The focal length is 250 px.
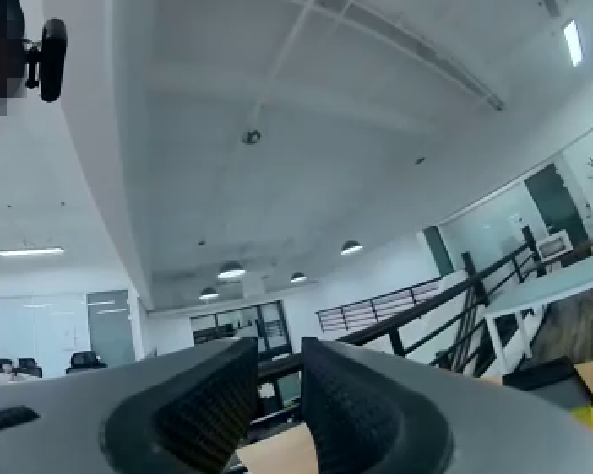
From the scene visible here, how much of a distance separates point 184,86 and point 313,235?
235.46 inches

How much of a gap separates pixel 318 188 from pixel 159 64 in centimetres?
376.2

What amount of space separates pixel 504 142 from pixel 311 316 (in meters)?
7.254

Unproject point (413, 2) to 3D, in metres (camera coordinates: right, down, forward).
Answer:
(1.173, -2.220, 1.774)

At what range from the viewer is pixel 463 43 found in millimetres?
2319

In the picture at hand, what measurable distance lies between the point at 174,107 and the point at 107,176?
1553 mm

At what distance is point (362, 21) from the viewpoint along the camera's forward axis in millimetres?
1951

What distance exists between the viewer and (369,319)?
7.187 metres

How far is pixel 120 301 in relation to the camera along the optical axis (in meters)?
4.597

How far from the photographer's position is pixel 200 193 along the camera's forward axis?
4165 mm

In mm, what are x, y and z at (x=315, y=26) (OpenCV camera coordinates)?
(206, -1988, 1960)

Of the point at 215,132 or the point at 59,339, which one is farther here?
the point at 59,339

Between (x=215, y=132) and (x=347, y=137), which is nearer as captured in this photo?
(x=215, y=132)

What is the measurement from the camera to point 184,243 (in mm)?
6037

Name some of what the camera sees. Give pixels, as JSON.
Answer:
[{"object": "open box", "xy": [565, 395]}]

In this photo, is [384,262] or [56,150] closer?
[56,150]

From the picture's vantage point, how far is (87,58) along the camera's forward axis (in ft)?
2.126

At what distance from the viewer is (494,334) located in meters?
1.734
